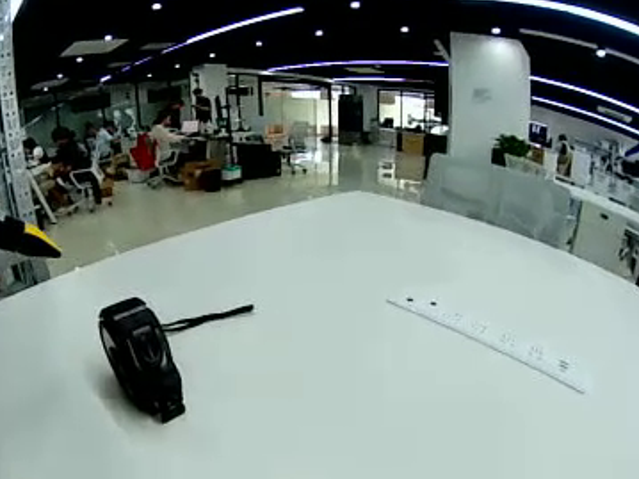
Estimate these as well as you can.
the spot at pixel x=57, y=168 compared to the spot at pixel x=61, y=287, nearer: the spot at pixel x=61, y=287
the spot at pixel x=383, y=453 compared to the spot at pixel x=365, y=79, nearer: the spot at pixel x=383, y=453
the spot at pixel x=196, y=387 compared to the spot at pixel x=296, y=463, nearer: the spot at pixel x=296, y=463
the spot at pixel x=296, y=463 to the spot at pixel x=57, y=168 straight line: 4.935 m
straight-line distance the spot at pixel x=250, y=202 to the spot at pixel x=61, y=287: 3.607 m
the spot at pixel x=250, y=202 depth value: 4.054 m
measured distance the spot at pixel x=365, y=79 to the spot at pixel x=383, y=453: 6.589 m
